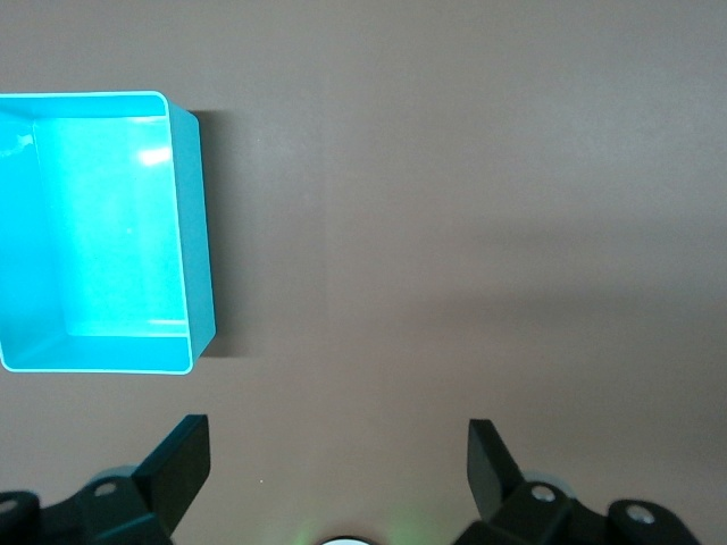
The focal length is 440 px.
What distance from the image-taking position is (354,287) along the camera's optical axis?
600 mm

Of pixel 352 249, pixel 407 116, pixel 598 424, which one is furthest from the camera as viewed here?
pixel 598 424

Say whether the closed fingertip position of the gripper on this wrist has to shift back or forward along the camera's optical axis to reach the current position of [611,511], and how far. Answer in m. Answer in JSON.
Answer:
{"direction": "back", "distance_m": 0.066}

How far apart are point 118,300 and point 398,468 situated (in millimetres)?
474

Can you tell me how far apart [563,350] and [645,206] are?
0.709 feet

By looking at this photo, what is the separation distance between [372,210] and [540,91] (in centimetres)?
25.3

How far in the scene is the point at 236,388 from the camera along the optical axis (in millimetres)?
641

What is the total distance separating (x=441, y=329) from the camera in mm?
608

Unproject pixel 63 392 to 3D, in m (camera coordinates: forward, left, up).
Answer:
(0.653, 0.455, -0.172)

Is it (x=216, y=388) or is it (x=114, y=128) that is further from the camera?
(x=216, y=388)

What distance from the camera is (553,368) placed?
614mm

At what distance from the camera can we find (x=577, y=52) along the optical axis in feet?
1.73

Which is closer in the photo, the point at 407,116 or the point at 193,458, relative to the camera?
the point at 193,458

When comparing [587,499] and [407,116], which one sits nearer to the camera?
[407,116]

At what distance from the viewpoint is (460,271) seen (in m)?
0.59

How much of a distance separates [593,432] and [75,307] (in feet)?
2.52

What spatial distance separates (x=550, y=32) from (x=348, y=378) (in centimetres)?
51.4

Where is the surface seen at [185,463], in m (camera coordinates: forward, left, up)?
(0.131, 0.054, -0.056)

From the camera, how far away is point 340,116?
553 mm

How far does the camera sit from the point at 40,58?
552 mm

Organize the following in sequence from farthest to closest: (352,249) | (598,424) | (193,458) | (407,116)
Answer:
1. (598,424)
2. (352,249)
3. (407,116)
4. (193,458)

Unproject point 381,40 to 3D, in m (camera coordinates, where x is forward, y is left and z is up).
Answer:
(0.532, -0.017, 0.288)

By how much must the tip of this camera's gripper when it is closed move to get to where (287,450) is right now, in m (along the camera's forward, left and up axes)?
(0.495, 0.109, -0.198)

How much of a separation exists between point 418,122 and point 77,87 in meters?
0.44

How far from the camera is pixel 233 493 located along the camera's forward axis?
0.68 m

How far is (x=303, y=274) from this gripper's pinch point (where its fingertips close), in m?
0.45

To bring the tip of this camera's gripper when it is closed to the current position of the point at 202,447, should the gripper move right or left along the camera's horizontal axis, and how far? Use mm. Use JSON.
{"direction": "left", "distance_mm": 44}
